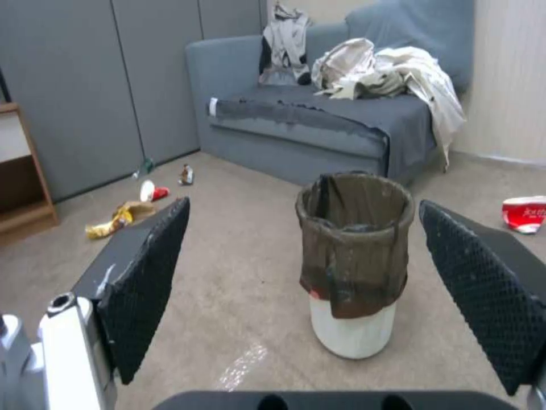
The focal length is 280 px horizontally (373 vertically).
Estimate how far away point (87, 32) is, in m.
1.496
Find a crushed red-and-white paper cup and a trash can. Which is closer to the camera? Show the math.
Crushed red-and-white paper cup: pixel (524, 214), depth: about 89.6 cm
Trash can: pixel (367, 285), depth: about 52.3 cm
Depths: 52.3 < 89.6
Closer: trash can
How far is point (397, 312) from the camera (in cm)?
70.1
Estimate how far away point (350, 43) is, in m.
1.436
